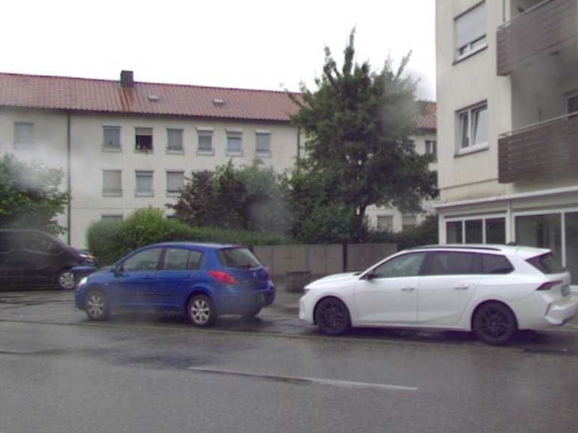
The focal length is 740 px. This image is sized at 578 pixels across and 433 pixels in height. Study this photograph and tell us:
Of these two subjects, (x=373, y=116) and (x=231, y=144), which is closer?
(x=373, y=116)

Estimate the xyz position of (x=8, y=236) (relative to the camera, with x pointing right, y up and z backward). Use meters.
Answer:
(-8.69, -0.63, -23.98)

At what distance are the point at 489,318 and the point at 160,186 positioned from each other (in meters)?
37.6

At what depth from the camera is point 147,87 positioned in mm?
51172

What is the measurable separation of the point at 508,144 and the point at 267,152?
3096 cm

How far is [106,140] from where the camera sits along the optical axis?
46000mm

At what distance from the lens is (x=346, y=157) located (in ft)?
97.4

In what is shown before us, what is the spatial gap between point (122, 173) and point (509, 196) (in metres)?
31.3

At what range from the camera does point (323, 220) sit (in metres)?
28.6

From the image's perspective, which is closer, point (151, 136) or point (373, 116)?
point (373, 116)

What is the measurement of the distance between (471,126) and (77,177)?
29.8m

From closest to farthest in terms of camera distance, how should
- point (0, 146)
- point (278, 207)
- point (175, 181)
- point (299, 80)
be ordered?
point (278, 207), point (299, 80), point (0, 146), point (175, 181)

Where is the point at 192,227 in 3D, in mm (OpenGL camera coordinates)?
(-3560, -406, -28291)

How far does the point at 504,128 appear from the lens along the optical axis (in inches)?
759

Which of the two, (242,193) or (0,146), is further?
(0,146)

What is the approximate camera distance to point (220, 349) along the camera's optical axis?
44.4 ft

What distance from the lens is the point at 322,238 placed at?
28302 mm

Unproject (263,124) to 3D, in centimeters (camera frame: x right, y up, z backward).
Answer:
(-162, 581, -4878)

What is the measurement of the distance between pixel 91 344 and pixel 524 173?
1108 cm

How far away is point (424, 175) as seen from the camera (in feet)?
101

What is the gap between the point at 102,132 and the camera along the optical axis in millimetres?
45880

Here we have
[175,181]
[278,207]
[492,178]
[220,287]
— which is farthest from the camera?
[175,181]

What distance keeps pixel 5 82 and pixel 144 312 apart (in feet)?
125
